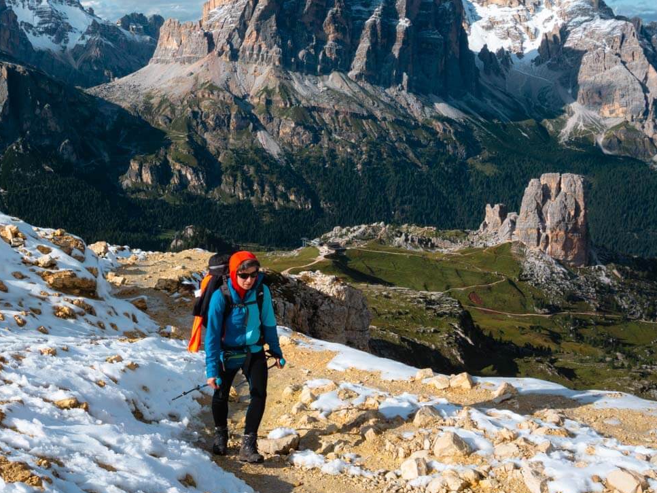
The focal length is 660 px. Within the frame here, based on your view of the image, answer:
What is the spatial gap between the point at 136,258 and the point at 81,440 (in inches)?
1278

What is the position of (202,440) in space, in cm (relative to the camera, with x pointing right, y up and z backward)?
(-325, -488, -1695)

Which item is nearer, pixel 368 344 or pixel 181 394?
pixel 181 394

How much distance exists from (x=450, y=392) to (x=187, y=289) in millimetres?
18115

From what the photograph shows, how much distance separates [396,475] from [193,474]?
440 cm

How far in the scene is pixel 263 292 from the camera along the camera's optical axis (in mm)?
15561

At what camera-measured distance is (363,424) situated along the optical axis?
17.4 metres

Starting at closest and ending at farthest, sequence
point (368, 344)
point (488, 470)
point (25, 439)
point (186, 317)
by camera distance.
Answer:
point (25, 439)
point (488, 470)
point (186, 317)
point (368, 344)

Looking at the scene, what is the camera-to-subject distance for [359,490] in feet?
47.7

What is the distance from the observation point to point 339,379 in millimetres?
22243

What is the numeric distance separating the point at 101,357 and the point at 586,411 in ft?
45.8

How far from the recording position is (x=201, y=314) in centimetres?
1511

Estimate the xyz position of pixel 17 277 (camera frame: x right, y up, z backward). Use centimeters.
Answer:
(-1294, -136, -2606)

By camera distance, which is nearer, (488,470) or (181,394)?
(488,470)

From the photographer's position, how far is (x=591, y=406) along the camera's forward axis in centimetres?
2080

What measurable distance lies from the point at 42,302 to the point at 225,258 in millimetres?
13106

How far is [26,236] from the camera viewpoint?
101 feet

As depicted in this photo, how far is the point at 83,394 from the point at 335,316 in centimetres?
2772

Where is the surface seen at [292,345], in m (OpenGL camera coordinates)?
(-1.55, -3.86, -26.54)

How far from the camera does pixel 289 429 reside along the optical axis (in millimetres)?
17276

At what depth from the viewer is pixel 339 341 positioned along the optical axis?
42.2 meters

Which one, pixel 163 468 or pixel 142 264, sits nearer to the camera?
pixel 163 468

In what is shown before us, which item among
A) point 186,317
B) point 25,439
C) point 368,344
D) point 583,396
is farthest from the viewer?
point 368,344
